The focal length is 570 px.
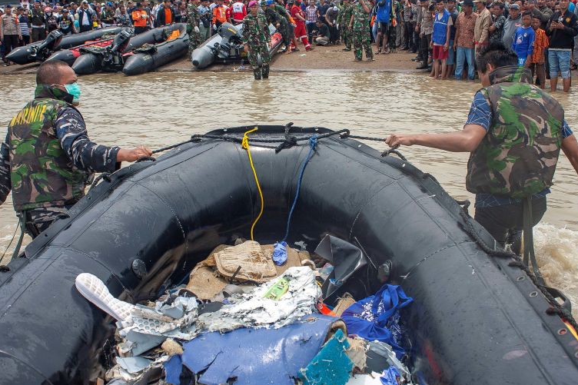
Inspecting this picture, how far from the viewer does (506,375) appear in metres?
1.94

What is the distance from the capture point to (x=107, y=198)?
315cm

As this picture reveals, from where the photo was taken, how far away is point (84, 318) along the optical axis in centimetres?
244

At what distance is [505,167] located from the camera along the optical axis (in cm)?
324

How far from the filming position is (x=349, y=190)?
3.34m

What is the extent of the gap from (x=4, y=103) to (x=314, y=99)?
244 inches

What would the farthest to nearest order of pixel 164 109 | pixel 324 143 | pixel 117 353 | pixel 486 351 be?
1. pixel 164 109
2. pixel 324 143
3. pixel 117 353
4. pixel 486 351

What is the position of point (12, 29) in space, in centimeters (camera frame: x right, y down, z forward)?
(-857, -506, 1786)

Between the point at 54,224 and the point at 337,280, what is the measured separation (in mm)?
1499

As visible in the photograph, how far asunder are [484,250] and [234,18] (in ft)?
55.2

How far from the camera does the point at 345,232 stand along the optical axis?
3340 mm

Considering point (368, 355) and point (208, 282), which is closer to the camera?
point (368, 355)

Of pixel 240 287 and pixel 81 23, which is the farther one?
pixel 81 23

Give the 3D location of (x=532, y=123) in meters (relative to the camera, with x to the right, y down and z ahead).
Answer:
(1.34, -0.38, 3.16)

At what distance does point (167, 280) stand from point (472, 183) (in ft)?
6.13

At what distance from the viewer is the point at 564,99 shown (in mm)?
9679

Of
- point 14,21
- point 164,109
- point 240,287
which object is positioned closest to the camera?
point 240,287

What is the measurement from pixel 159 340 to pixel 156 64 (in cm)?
1401

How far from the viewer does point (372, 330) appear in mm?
2660

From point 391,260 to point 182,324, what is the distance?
1.07 meters

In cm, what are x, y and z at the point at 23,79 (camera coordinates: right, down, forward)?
(-703, -299, 1525)

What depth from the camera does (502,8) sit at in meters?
10.7

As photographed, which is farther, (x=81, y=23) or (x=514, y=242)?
(x=81, y=23)
